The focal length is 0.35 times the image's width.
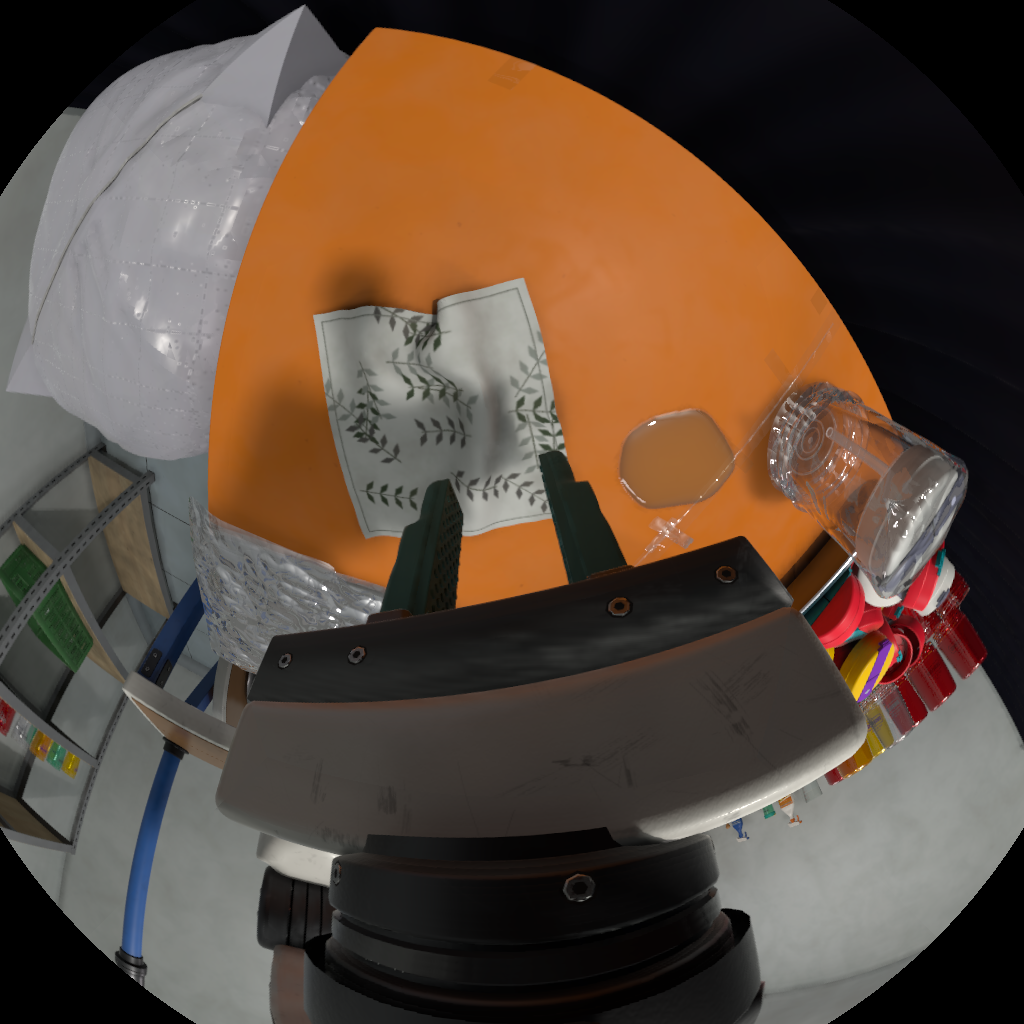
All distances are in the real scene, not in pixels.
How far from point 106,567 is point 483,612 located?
7.392 feet

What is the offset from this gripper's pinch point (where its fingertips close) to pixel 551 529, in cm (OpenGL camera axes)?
(3.2, -2.3, -8.7)

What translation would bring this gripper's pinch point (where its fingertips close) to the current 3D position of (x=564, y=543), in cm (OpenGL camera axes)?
(1.9, -1.9, 5.6)

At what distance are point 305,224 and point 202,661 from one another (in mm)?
2692

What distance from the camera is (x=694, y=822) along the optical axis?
0.027 m

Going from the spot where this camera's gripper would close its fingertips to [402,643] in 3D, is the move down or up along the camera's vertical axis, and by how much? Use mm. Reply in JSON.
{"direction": "down", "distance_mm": 36}

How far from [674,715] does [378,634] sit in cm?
5.6

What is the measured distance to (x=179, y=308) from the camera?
170 mm

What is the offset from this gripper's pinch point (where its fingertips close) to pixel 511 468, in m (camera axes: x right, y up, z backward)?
(0.005, 0.015, -0.060)

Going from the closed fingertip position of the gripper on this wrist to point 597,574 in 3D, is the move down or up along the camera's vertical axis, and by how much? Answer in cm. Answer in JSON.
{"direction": "down", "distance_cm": 2.5}

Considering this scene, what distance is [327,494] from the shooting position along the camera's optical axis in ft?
0.705

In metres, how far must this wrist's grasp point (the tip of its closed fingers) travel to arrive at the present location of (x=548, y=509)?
0.080

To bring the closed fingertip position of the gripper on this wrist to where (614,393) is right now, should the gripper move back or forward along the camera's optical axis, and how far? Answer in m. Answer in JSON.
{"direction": "forward", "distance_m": 0.037}

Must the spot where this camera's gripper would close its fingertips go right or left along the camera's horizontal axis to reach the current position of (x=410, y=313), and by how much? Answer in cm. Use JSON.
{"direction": "left", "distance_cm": 4.5}

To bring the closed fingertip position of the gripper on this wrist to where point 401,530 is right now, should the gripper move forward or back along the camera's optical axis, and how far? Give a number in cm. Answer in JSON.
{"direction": "forward", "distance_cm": 7.7}

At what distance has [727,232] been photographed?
134mm

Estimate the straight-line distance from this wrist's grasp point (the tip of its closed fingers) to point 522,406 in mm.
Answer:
61

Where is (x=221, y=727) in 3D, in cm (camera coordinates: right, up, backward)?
(-33.2, -24.6, -26.7)

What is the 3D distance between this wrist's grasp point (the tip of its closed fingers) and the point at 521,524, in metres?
0.086

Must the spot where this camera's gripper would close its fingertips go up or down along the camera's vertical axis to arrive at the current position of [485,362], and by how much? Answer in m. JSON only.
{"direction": "up", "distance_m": 0.063}
